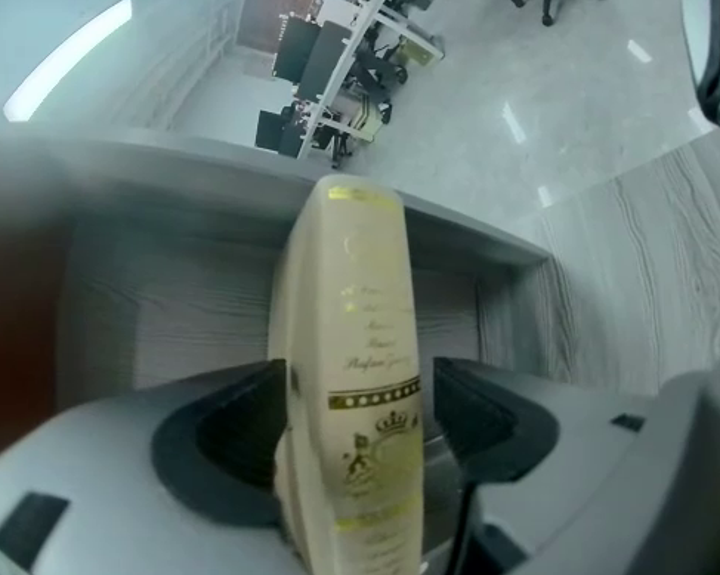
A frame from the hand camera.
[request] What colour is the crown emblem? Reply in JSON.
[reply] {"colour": "gold"}
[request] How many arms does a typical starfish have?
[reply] Usually five
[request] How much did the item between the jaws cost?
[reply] The photo doesn't show its price, so I can't tell.
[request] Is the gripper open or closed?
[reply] It is partly open, with its jaws on either side of a cream-coloured object.
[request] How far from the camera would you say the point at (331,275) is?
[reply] Roughly 3.0 inches
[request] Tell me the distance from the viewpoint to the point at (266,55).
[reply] Roughly 96.4 inches
